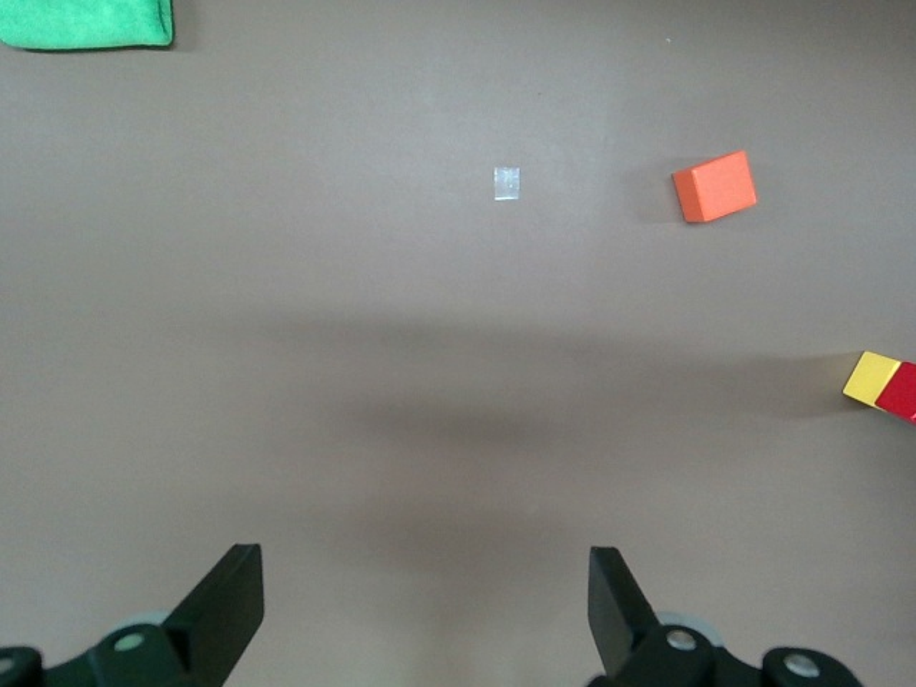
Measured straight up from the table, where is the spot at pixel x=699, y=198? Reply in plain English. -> Its height is 4.5 centimetres.
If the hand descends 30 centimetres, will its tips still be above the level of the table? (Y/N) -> Y
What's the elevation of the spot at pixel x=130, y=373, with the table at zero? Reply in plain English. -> It's 0.0 centimetres up.
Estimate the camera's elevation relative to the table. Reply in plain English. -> It's 56.2 centimetres up.
